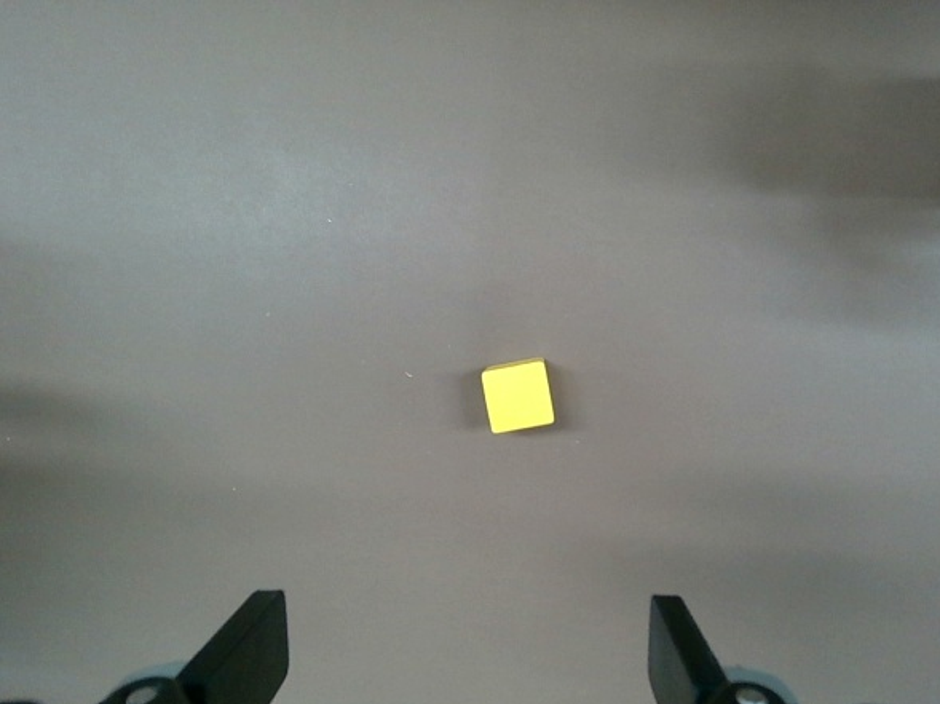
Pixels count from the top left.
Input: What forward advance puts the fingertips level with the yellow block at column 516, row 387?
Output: 0.318 meters.
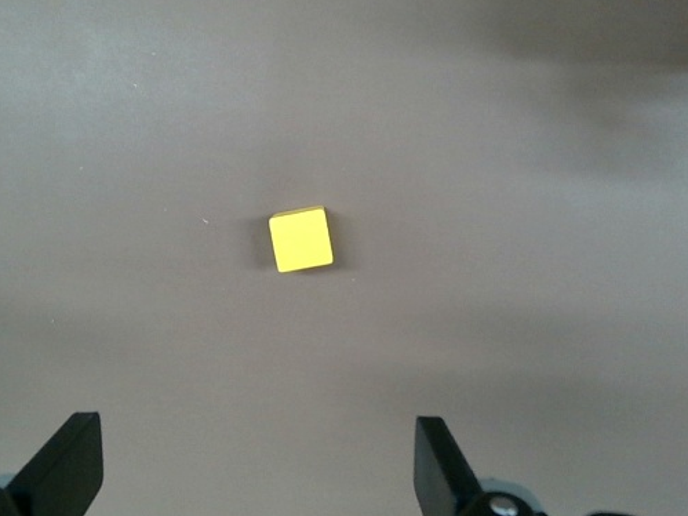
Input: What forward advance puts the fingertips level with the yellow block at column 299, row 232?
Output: 0.310 meters.
